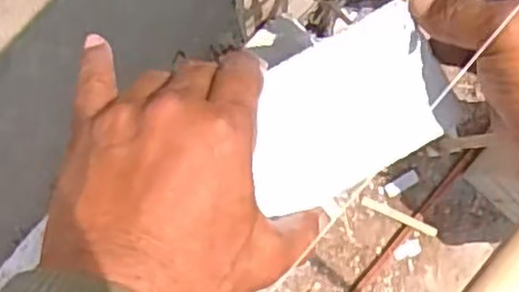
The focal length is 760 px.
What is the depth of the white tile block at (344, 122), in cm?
39.3
